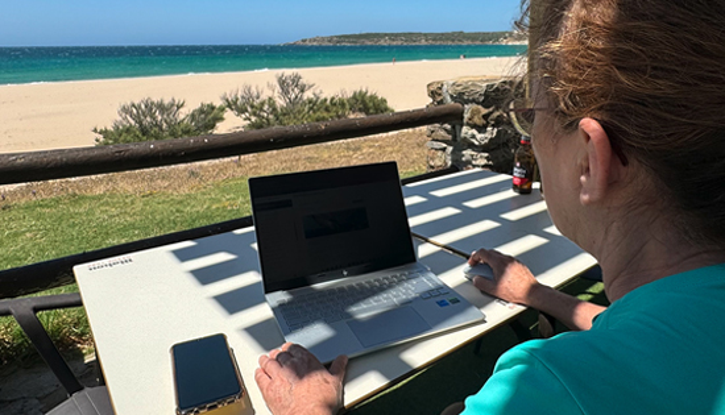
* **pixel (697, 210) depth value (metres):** 0.97
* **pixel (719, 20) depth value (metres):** 0.92
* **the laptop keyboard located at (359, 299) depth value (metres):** 1.46
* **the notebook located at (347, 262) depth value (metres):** 1.53
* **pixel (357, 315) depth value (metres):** 1.41
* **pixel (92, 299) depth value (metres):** 1.50
